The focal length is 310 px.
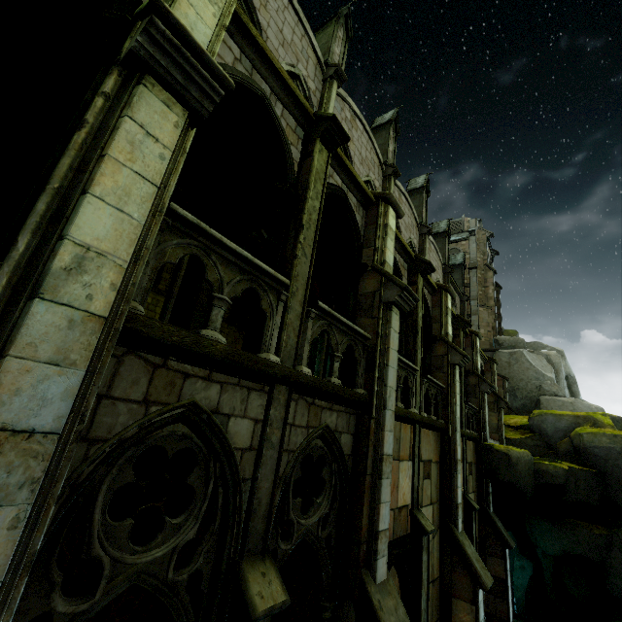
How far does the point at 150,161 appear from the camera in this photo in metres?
2.97

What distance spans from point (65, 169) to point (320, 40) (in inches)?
644

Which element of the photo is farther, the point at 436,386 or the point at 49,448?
the point at 436,386

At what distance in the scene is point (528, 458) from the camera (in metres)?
15.3

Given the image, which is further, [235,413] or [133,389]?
[235,413]

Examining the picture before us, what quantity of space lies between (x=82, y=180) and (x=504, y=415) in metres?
29.1

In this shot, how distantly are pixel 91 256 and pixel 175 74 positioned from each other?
205cm

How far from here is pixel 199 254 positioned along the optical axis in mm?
3877

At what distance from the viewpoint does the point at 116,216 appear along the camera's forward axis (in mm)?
2678

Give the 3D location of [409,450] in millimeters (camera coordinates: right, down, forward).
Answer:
(2741, 3875, 8641)

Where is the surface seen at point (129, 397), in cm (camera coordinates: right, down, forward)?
(-180, 86, 310)

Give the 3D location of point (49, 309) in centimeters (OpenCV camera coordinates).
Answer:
(-190, -1, 225)

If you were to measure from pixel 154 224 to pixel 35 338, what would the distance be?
1.45 meters

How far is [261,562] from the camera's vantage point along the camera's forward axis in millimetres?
4043

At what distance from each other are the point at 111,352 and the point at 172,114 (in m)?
2.46

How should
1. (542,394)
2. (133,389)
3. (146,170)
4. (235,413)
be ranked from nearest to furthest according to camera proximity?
(146,170), (133,389), (235,413), (542,394)

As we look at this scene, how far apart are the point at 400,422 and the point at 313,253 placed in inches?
210

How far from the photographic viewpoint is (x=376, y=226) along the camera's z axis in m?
8.25

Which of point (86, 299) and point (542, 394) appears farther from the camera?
point (542, 394)

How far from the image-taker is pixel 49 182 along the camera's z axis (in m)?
2.49

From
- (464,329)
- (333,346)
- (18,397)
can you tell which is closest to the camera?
(18,397)

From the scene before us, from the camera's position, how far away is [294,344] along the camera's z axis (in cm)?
514

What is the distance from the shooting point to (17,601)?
2107mm
